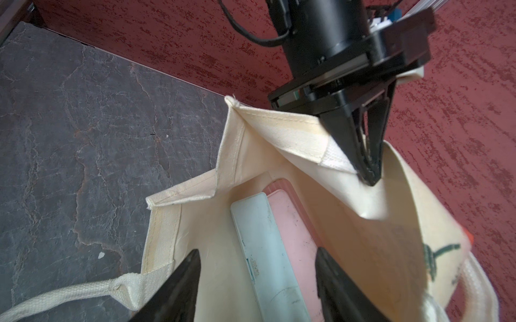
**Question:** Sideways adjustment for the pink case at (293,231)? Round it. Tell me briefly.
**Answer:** Best guess: 6 cm to the right.

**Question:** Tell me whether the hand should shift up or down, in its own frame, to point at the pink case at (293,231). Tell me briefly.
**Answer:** It's down.

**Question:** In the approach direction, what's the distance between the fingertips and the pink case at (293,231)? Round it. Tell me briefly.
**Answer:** About 17 cm along the axis.

